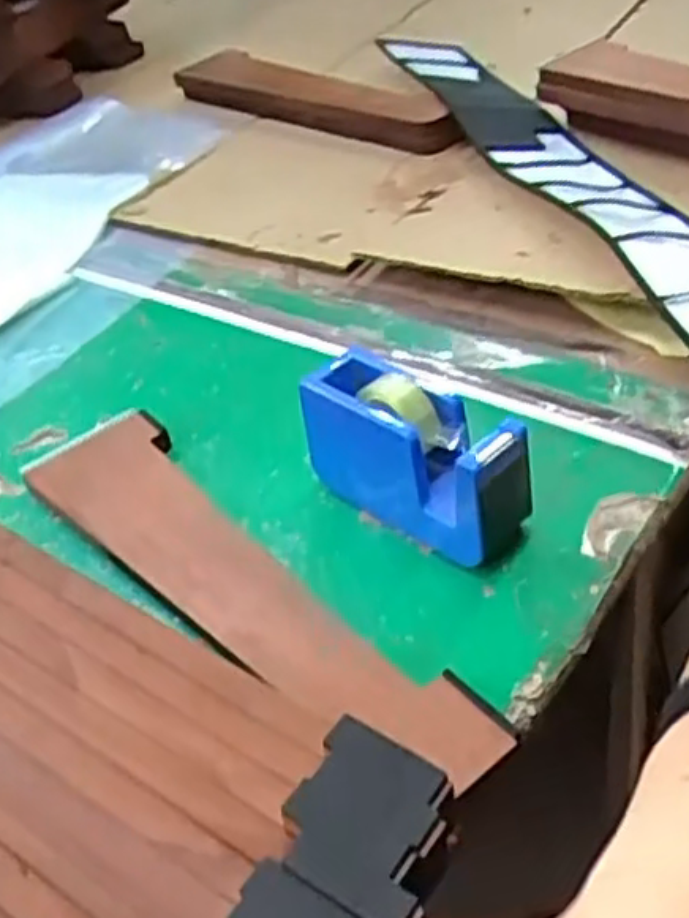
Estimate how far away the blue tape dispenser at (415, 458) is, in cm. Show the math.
Endpoints: (301, 410), (532, 511)
Real span ≈ 13.9 cm
Span in the image = sqrt((532 - 301)^2 + (511 - 410)^2) = 252 px
Focal length ≈ 980 px
Depth = focal length * real span / span in the image = 980 * 13.9 / 252 = 54.1 cm
